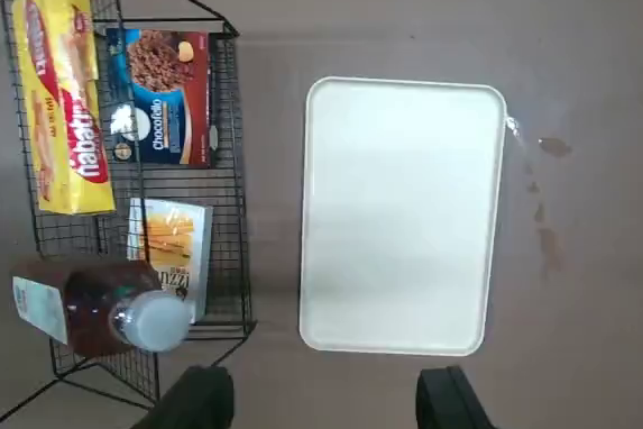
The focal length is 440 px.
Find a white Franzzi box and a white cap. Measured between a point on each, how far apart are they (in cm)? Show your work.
White Franzzi box: pixel (178, 227), depth ~ 55.8 cm
White cap: pixel (156, 326), depth ~ 27.4 cm
Difference in the image plane ~ 12.3 cm
Depth difference = 55.8 - 27.4 = 28.4 cm
Distance = sqrt(difference in the image plane**2 + depth difference**2) = sqrt(12.3**2 + 28.4**2) = 30.9 cm
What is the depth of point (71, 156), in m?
0.37
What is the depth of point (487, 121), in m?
0.58
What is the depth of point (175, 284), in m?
0.57
